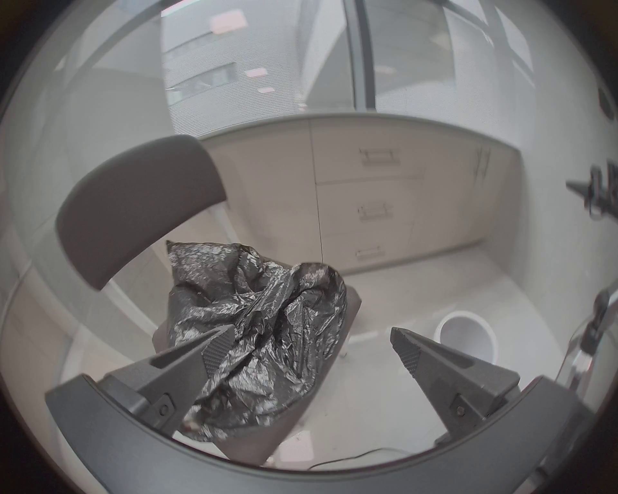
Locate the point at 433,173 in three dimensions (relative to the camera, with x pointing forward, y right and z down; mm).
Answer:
(544, 510, -305)

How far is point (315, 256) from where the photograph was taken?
759mm

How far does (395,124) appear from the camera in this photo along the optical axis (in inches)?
16.97

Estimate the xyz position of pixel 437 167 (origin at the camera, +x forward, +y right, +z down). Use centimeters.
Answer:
(52.6, 52.1, -32.7)

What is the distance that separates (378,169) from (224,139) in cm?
52.4

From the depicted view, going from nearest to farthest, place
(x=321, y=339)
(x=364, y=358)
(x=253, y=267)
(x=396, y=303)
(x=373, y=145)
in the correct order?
1. (x=321, y=339)
2. (x=253, y=267)
3. (x=373, y=145)
4. (x=364, y=358)
5. (x=396, y=303)

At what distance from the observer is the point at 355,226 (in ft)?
2.234

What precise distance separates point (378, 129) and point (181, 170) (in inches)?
22.48

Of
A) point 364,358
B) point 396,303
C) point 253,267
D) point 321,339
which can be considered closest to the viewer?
point 321,339

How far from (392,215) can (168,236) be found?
3.199 feet

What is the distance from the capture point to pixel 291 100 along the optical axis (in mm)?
710

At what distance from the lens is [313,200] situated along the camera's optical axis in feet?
1.923

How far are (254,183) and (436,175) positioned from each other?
721mm

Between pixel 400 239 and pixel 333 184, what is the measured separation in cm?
45.0

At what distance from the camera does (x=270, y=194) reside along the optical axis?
1.815 ft

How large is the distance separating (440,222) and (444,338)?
555 mm

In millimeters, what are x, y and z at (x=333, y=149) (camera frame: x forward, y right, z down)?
(480, 79, -315)

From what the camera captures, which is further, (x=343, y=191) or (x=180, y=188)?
(x=343, y=191)

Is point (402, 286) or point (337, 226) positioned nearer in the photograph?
point (337, 226)

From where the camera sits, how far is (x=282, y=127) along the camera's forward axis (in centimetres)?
42.4

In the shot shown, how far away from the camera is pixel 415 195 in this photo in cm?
60.7

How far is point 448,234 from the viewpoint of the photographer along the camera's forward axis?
0.774 m

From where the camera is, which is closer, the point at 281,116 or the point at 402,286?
the point at 281,116
